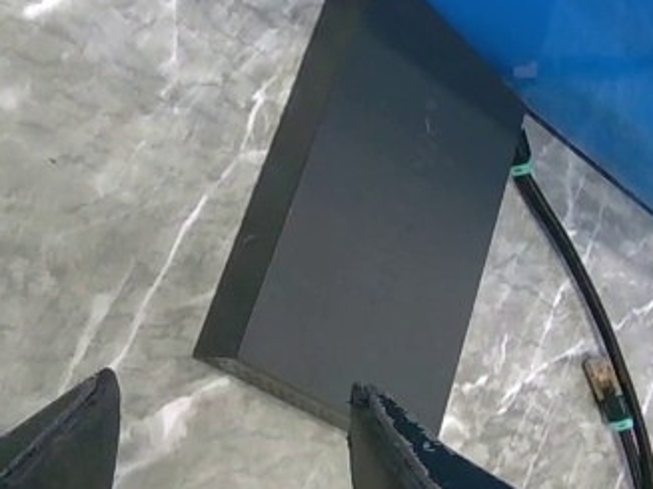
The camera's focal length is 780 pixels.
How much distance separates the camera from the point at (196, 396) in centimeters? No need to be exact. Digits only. 25
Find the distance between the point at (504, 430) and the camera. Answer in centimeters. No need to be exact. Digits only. 36
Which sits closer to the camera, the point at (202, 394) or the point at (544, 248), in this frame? point at (202, 394)
